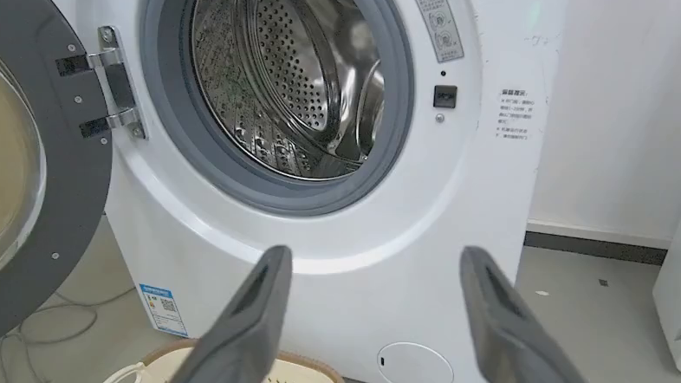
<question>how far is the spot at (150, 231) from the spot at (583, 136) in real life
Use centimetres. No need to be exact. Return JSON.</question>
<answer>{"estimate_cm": 82}</answer>
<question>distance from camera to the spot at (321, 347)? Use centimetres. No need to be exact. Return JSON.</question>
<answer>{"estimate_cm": 64}</answer>
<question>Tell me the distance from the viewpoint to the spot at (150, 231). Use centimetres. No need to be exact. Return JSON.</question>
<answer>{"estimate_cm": 66}</answer>
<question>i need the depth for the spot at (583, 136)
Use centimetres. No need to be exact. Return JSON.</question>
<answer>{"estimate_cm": 84}</answer>
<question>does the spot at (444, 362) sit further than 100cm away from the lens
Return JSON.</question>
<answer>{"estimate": false}</answer>
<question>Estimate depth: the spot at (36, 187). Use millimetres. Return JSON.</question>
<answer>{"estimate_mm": 490}</answer>
